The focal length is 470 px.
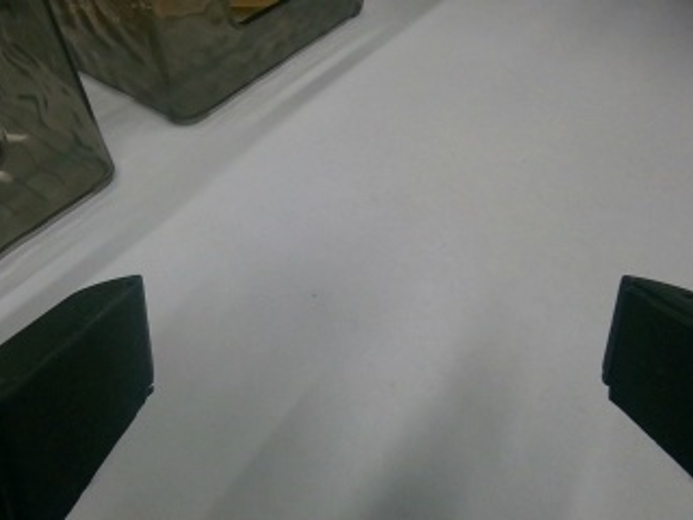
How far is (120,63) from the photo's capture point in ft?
0.671

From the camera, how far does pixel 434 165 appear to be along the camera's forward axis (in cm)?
20.6

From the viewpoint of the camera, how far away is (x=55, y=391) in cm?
6.0

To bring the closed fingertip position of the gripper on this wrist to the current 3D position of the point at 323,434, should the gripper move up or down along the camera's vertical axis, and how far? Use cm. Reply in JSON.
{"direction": "down", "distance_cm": 4.3}

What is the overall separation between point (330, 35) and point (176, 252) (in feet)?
0.543

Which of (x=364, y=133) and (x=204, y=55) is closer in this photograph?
(x=204, y=55)

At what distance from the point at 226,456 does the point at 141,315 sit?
6.6 cm

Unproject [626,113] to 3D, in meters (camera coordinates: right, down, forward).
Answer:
(0.141, -0.074, 0.240)

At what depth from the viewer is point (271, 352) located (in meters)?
0.149

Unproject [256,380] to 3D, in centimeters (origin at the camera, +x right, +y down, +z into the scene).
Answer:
(-2.7, 3.7, 14.3)

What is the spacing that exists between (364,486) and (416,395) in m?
0.031

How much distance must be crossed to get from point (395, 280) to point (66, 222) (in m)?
0.125

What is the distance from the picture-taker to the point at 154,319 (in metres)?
0.152

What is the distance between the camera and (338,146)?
210 mm

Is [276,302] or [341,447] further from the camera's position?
[276,302]

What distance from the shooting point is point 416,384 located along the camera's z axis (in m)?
0.146

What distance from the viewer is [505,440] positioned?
5.40 inches

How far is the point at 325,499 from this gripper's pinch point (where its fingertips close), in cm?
5.8

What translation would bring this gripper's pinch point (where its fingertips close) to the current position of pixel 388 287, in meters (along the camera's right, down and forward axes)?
(0.008, 0.002, 0.053)

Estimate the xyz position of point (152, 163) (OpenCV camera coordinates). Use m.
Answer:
(-0.082, -0.041, 0.195)

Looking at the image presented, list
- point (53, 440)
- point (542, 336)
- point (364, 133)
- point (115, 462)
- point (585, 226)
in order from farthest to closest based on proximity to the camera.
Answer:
point (364, 133)
point (585, 226)
point (542, 336)
point (115, 462)
point (53, 440)

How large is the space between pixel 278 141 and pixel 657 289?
164 mm

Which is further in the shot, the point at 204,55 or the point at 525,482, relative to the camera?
the point at 204,55

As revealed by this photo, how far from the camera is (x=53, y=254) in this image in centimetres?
16.5

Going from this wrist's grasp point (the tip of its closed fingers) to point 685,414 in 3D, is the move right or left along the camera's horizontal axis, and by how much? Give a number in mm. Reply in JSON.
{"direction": "right", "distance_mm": 44}

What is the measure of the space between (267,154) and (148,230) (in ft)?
0.198

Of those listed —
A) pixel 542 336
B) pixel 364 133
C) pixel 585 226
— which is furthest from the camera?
pixel 364 133
